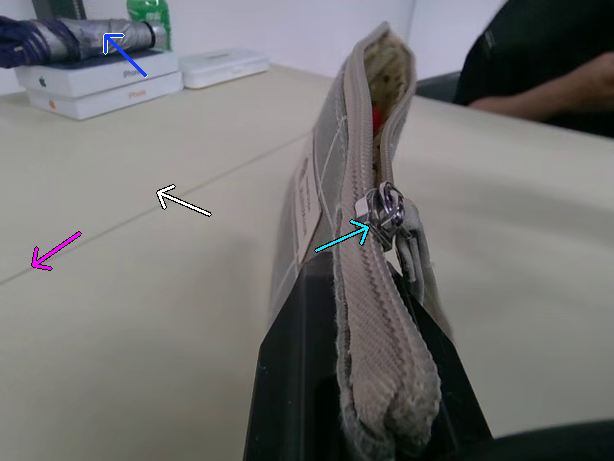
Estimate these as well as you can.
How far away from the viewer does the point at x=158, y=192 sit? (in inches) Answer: That's 12.4 inches.
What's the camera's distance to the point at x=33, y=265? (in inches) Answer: Approximately 9.2 inches.
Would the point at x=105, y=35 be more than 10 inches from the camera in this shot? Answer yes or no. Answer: Yes.
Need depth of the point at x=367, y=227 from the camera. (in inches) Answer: 2.9 inches or so.
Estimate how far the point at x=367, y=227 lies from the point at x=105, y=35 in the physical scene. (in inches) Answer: About 21.0 inches, straight-line.
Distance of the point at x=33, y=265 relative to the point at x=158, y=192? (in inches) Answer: Roughly 4.2 inches.
